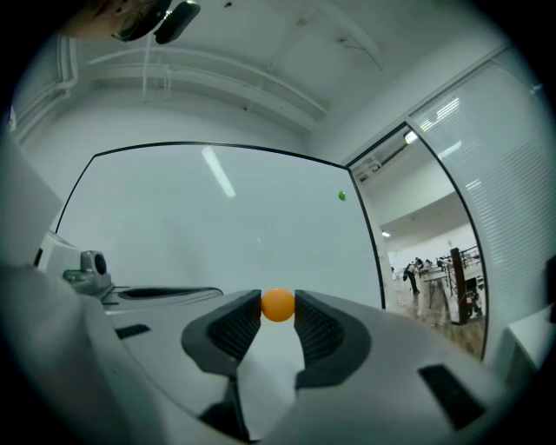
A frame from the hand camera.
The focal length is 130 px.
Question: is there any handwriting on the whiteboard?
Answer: no, there's no writing on it

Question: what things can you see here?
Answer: a gripper, an orange ball, a whiteboard with a green dot, a doorway, ceiling pipes and some equipment in the next room.

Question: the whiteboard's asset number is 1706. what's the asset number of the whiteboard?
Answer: 1706

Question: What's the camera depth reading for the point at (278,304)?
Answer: About 10.1 cm.

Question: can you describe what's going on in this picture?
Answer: a gripper is holding a small orange ball between its two dark ridged fingers, facing a big whiteboard with a green dot on it. off to the right, an open doorway leads to another room with a wooden-looking floor and some equipment. the walls and ceiling are pale, with pipes running overhead.

